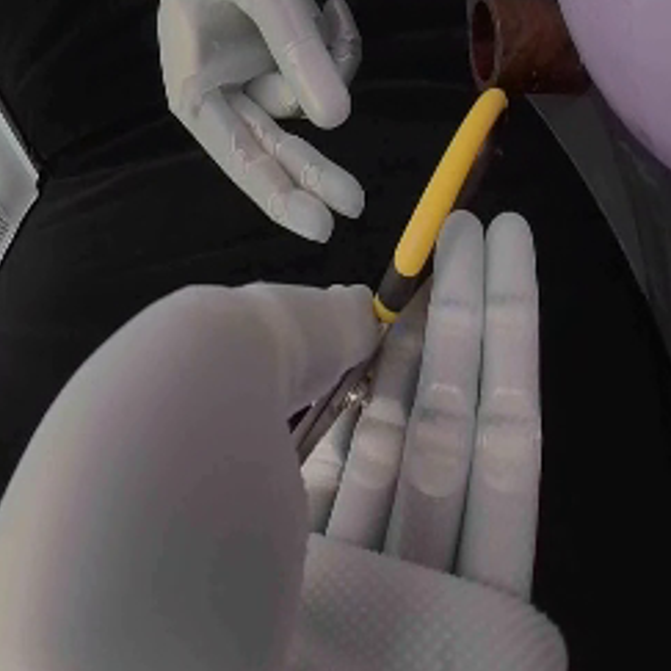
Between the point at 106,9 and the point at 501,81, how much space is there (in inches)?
51.29

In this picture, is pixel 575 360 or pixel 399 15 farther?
pixel 399 15

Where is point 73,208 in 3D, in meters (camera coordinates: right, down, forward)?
(-0.970, -0.407, 1.147)

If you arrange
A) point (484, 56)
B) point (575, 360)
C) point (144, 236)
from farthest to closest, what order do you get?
1. point (144, 236)
2. point (575, 360)
3. point (484, 56)

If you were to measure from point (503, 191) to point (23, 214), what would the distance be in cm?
179.1

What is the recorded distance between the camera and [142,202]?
104.9 cm

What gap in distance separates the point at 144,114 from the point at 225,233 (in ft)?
2.453

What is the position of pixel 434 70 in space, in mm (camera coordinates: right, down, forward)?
(346, -668, 1100)

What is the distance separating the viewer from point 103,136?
1.278 metres

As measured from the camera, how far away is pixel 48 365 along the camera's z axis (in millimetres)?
776

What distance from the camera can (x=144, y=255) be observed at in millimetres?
919

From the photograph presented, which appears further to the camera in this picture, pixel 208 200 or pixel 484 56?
pixel 208 200

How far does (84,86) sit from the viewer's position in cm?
110.7

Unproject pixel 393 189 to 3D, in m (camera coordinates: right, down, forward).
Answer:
(0.145, -0.278, 0.883)

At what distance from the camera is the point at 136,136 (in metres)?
1.232

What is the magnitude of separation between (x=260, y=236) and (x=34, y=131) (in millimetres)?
1269

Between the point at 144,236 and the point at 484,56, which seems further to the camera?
the point at 144,236

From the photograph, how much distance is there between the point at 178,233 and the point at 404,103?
2.389 ft

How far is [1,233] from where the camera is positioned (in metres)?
1.106

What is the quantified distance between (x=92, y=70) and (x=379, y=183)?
112.4 cm

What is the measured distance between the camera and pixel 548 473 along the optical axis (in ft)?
1.752

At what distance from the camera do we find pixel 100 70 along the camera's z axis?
1079mm

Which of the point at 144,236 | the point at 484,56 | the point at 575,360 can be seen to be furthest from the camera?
the point at 144,236
